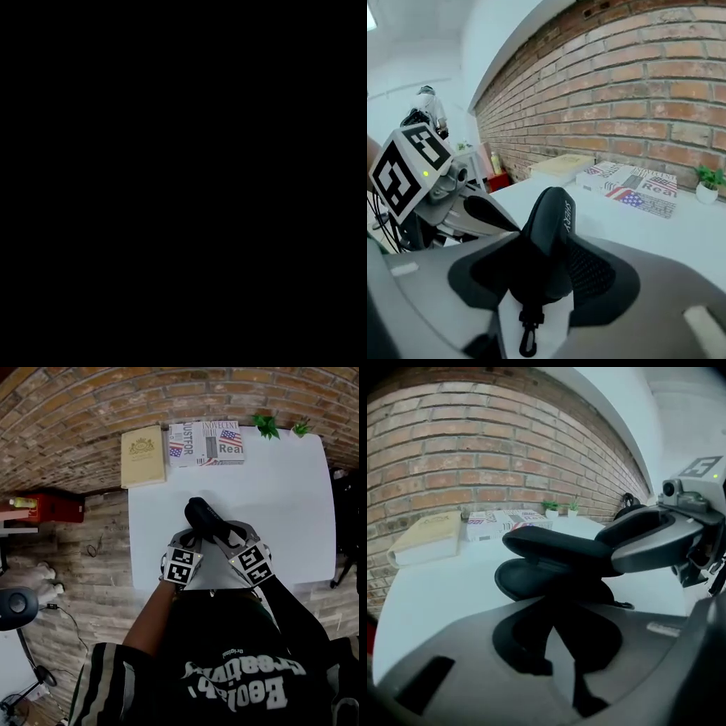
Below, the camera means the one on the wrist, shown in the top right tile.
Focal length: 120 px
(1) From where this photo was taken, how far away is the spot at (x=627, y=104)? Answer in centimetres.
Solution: about 30.8 centimetres
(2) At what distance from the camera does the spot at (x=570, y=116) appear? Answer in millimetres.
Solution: about 491 millimetres
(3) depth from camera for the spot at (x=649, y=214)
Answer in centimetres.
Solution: about 21.4 centimetres
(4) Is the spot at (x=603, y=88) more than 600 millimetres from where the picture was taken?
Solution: no
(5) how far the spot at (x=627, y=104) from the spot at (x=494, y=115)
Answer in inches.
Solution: about 50.9 inches
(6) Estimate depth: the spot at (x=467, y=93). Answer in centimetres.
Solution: about 142.7 centimetres
